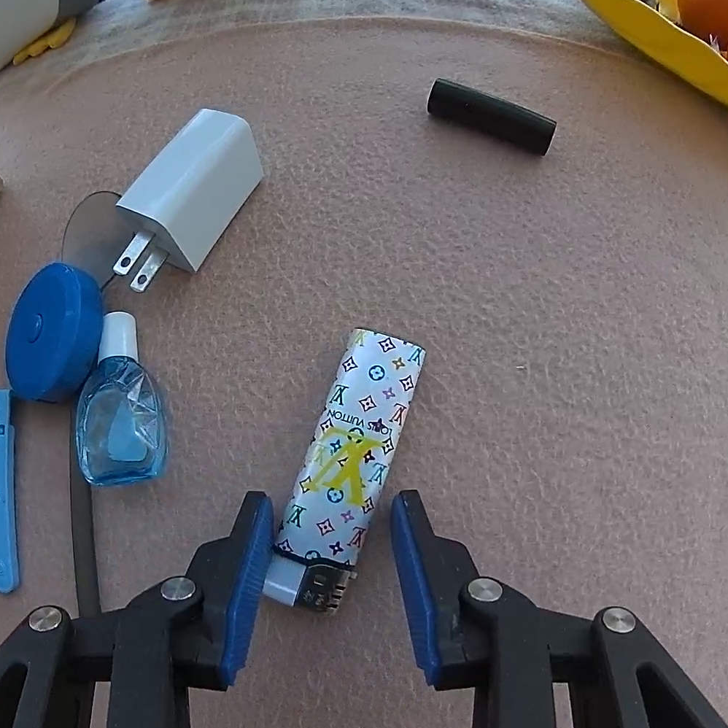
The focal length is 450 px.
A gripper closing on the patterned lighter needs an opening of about 21 mm.
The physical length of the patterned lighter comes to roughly 77 mm.
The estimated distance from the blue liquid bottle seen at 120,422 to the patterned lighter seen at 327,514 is 67 mm.
